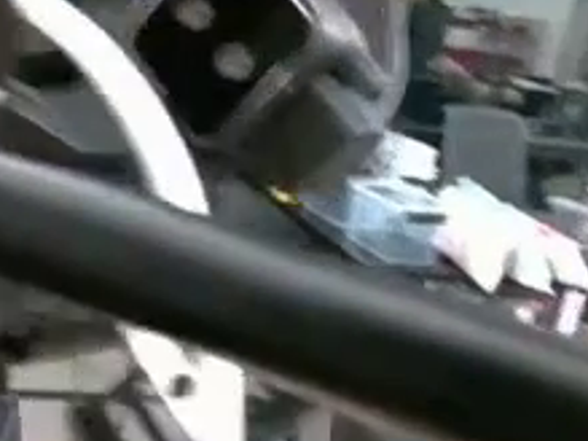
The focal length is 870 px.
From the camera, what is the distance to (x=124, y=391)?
0.649ft

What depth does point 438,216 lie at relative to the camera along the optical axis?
230.6 cm

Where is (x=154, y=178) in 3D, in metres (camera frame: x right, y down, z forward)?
(-0.031, -0.009, 0.188)

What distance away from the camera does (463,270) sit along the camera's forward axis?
2.337m

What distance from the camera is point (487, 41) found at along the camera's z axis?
3851 millimetres

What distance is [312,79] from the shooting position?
223mm

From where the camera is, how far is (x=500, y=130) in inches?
138.53

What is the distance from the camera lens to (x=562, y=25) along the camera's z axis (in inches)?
154.25

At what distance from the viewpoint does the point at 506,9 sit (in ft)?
12.577

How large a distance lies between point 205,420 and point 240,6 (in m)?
0.104

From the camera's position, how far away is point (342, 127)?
223 mm

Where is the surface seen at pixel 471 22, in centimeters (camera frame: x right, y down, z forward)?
(68.2, -79.1, 380.2)

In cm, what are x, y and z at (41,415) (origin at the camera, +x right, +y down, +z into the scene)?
(-81.7, 63.5, 269.9)
